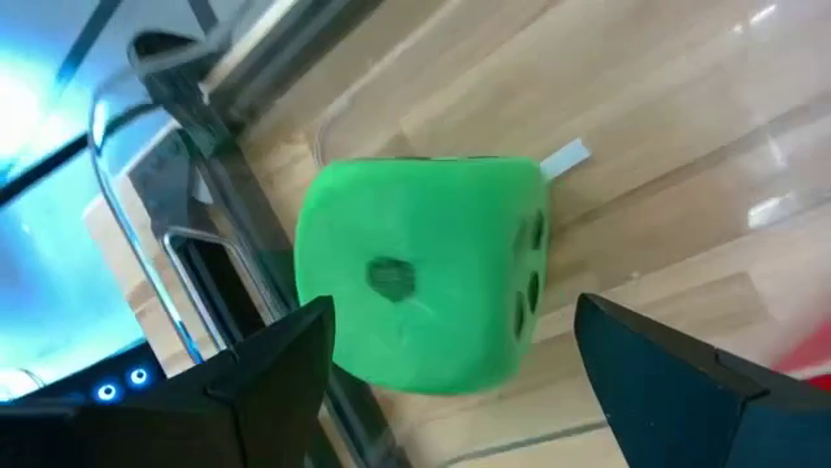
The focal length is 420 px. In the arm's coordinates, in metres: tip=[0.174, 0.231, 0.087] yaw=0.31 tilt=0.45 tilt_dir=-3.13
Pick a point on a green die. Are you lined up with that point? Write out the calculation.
Green die: at (422, 242)
Going straight down, the gripper lands at: (479, 289)
Error right in the picture ≈ -0.018 m
Error up in the picture ≈ 0.012 m
Picture right, in the arm's axes = (cos(yaw), sin(yaw)) = (cos(0.31), sin(0.31)) = (0.952, 0.305)
Picture up, in the arm's axes = (-sin(yaw), cos(yaw)) = (-0.305, 0.952)
Move = error right × picture right + error up × picture up = -0.018 × (0.952, 0.305) + 0.012 × (-0.305, 0.952) = (-0.021, 0.006) m
Goal = tip + move = (0.174, 0.231) + (-0.021, 0.006) = (0.153, 0.237) m
Distance to move = √((-0.021)² + 0.006²) = 0.022 m
Lined up (within 0.02 m)? 0.022 ≥ 0.02, so no
